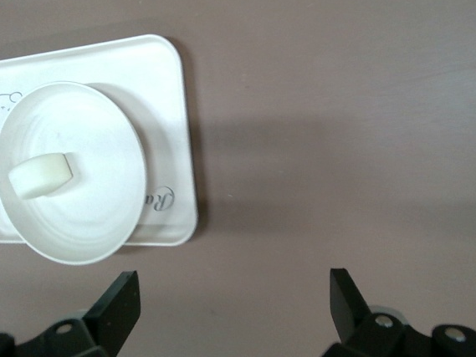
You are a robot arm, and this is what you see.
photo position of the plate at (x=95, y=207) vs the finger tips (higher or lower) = higher
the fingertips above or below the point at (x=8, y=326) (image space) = above
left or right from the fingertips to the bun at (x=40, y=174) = left
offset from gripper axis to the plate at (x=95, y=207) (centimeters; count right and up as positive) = (-17.4, -2.3)
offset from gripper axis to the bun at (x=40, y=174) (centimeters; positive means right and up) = (-22.2, 2.0)
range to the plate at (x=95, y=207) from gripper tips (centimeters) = 27.5
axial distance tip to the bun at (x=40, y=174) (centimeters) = 19.0
